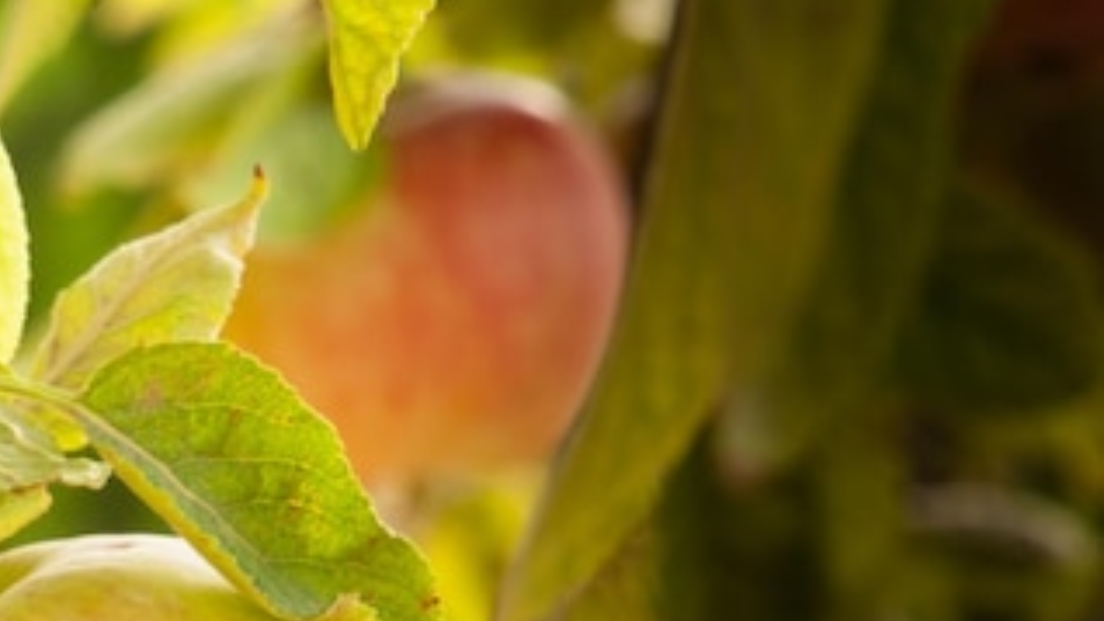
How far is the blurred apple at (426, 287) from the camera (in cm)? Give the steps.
Opposite edges: (599, 135), (328, 420)
Actual size: about 6.0 cm
Size in pixels = sqrt((599 - 328)^2 + (420 - 135)^2) = 393 px
Focal length: about 6390 px
Distance from the camera = focal length * actual size / size in pixels = 6390 * 6.0 / 393 = 97.6 cm
